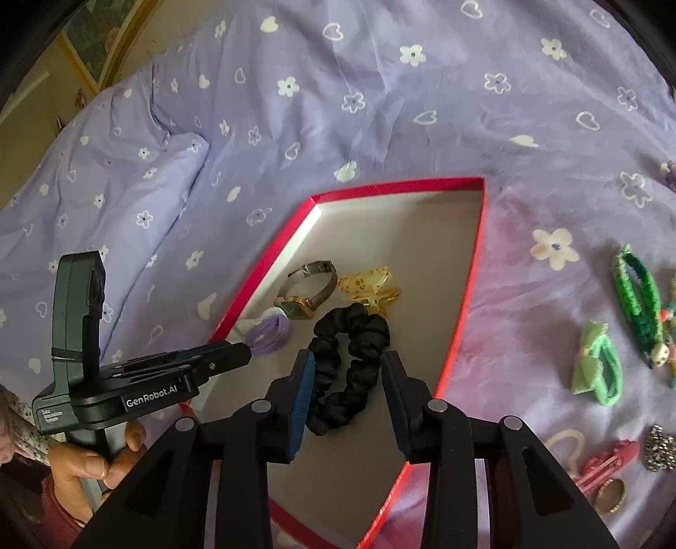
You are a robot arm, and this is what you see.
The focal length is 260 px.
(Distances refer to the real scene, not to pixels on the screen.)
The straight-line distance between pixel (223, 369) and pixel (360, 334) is 10 cm.
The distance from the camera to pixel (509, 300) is 15 cm.
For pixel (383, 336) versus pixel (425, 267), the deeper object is pixel (425, 267).
